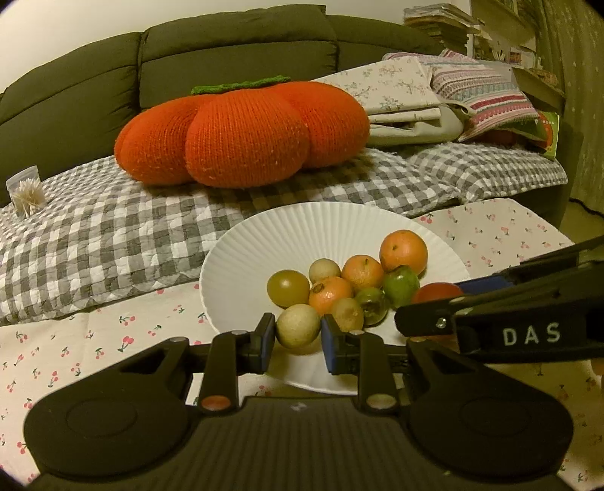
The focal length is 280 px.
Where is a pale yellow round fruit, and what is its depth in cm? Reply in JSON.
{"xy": [298, 331], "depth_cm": 13.9}
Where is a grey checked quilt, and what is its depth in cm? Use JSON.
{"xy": [113, 227], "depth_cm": 24.5}
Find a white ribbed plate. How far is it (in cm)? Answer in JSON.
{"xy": [332, 230], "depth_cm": 27.4}
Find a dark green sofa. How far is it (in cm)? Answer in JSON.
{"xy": [233, 60], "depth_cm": 61.2}
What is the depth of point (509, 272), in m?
0.14
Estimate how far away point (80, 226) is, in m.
0.24
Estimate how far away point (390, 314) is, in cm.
20.5
